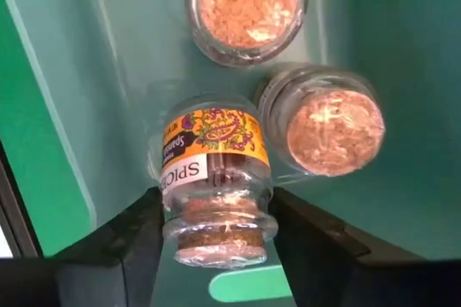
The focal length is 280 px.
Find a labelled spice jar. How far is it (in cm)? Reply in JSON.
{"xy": [216, 183], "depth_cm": 8.6}
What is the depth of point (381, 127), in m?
0.09
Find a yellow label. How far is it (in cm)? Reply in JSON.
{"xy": [210, 130], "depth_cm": 9.4}
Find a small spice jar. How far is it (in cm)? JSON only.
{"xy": [244, 29], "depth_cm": 7.8}
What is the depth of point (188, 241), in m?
0.08
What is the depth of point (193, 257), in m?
0.09
